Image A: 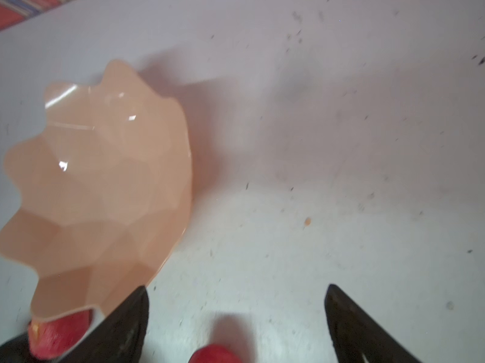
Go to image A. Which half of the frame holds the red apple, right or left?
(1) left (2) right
(1)
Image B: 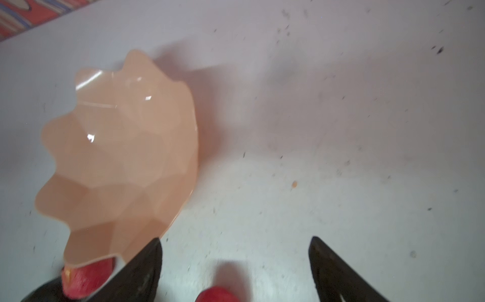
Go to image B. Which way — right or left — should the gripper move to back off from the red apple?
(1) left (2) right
(2)
